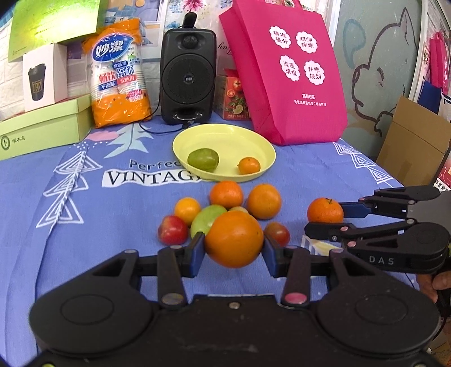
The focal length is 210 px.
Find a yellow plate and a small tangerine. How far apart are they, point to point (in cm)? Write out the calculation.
Yellow plate: at (254, 141), depth: about 42.3 cm
Small tangerine: at (249, 166), depth: about 31.7 cm
Gap in the image plane: about 6.4 cm
Depth gap = 42.3 - 31.7 = 10.6 cm
Total distance = sqrt(gap in the image plane^2 + depth gap^2) = sqrt(6.4^2 + 10.6^2) = 12.4 cm
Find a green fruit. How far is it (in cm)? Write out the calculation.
Location: (203, 159)
Edges: (189, 153), (218, 163)
Span in pixels = sqrt((218 - 189)^2 + (163 - 153)^2) = 31 px
Real span: about 4.7 cm
Distance from the camera = focal length * real span / span in pixels = 210 * 4.7 / 31 = 31.8 cm
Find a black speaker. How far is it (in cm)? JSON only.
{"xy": [187, 75], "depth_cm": 40.7}
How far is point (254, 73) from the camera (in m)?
0.40
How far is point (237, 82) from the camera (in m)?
0.47
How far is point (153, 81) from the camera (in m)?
0.50
